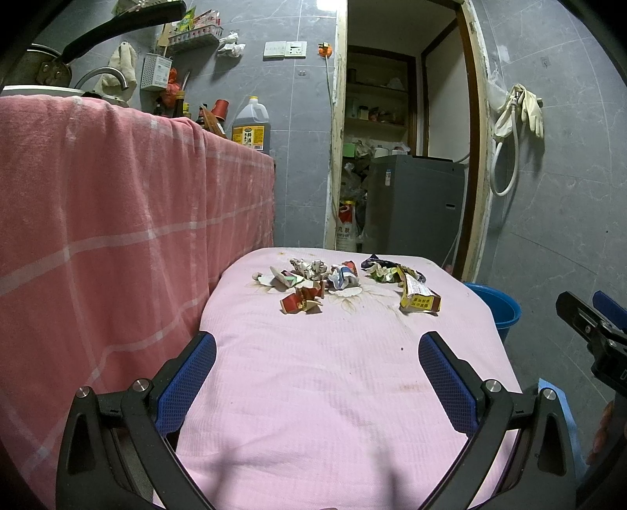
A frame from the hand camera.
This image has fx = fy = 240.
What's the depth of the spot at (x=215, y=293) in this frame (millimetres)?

Approximately 353mm.

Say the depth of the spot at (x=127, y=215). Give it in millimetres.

Roughly 158mm from the viewpoint.

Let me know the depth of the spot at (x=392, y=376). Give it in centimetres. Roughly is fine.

21cm or so.

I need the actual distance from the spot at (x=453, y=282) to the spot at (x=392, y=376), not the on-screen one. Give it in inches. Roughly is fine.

~12in

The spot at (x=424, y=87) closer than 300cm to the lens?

Yes

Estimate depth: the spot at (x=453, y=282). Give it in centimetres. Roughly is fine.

Close to 42cm.

